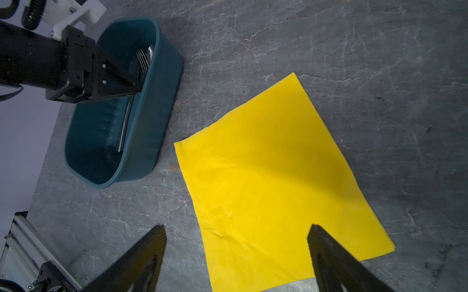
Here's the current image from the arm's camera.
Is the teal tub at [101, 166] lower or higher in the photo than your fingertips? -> higher
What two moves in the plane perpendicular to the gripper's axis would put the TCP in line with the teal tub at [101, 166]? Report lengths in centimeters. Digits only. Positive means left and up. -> 22.5, -7.5
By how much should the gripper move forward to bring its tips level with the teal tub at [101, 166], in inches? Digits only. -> 6.7
